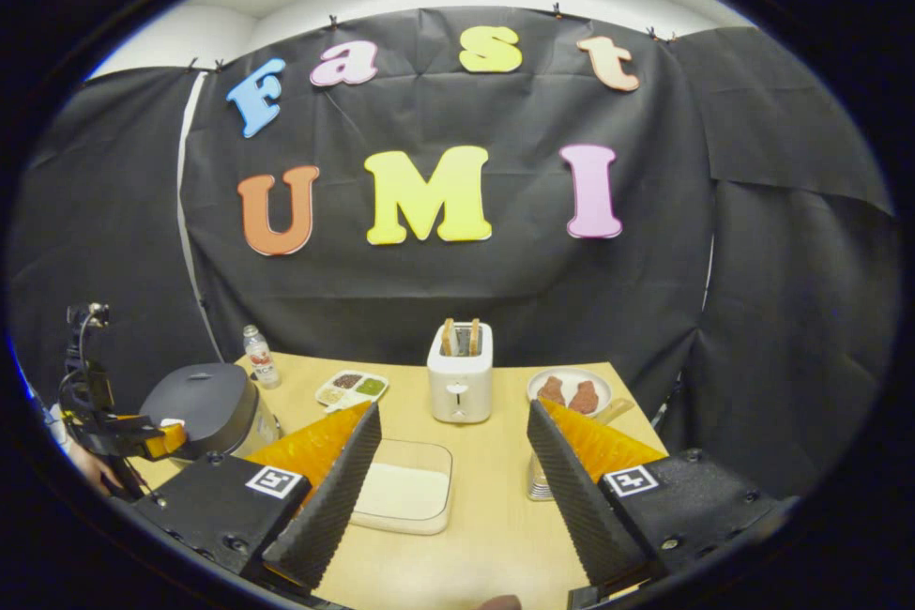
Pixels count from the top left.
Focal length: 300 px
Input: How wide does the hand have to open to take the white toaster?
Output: 0.118 m
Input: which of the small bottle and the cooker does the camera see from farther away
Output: the small bottle
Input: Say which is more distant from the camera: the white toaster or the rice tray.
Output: the white toaster
